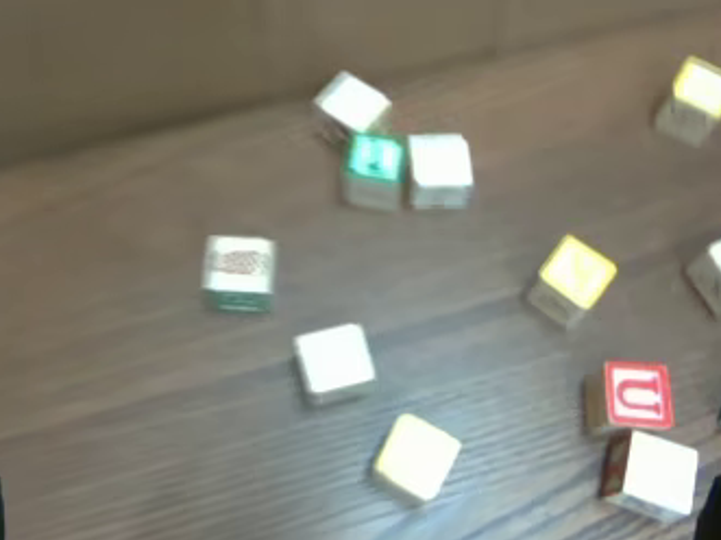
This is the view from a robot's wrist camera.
The estimated width of the plain pale cube @ <417, 456> is 1.2 inches.
The yellow-faced cube @ <576, 271> has a depth from the camera of 14.1 inches.
The real-world width of the yellow-faced cube @ <576, 271> is close to 1.2 inches.
